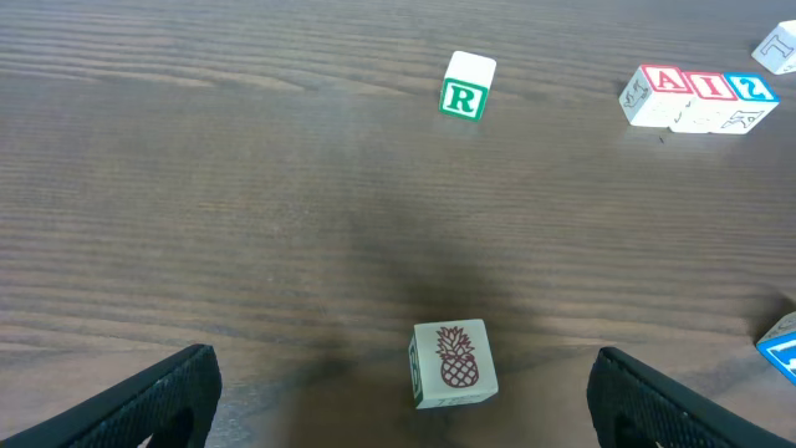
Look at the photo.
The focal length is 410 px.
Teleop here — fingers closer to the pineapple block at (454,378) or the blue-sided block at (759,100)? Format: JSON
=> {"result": "pineapple block"}
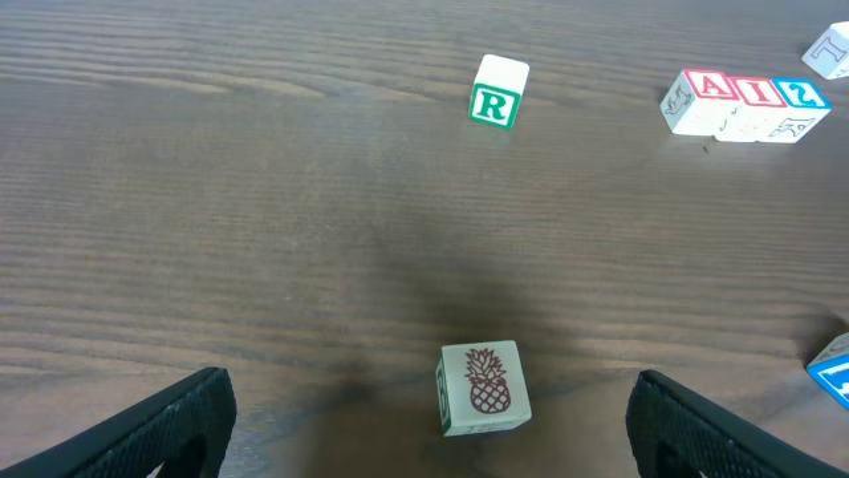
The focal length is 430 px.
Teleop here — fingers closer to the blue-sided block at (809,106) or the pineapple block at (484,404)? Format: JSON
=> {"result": "pineapple block"}
